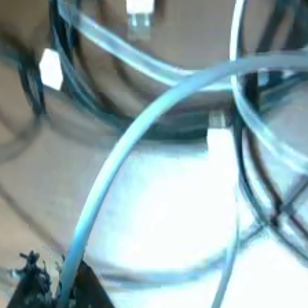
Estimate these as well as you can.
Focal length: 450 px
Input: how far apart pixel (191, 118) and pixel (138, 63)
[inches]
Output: 1.6 in.
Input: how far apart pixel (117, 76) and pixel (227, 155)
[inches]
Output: 2.8 in.
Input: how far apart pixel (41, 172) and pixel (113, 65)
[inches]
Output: 3.4 in.
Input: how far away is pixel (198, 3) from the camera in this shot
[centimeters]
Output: 22.6 cm.
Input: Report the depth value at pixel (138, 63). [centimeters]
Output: 24.4 cm.
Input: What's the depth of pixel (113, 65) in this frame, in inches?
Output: 9.8 in.
